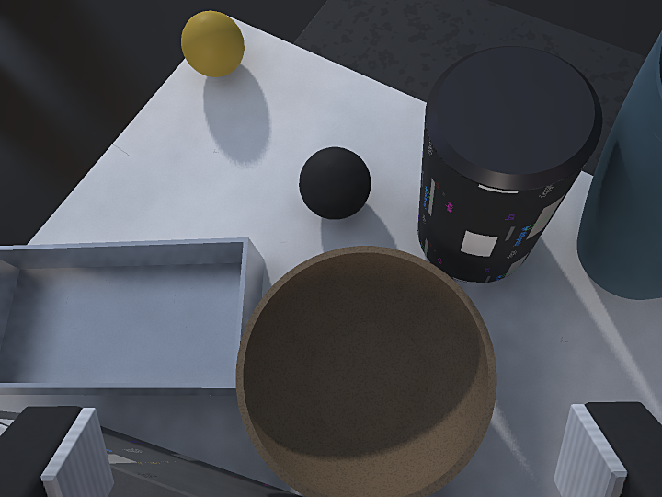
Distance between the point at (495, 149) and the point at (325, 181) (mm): 116 millimetres
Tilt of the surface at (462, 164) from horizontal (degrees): 45 degrees
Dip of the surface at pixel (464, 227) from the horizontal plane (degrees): 90 degrees
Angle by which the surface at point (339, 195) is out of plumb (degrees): 41 degrees
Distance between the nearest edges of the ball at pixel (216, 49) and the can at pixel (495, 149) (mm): 163 millimetres
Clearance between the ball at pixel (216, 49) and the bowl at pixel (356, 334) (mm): 169 millimetres
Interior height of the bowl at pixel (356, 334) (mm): 46 millimetres
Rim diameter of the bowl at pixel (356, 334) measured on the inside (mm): 112 millimetres
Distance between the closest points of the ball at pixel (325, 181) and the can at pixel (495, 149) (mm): 31 millimetres
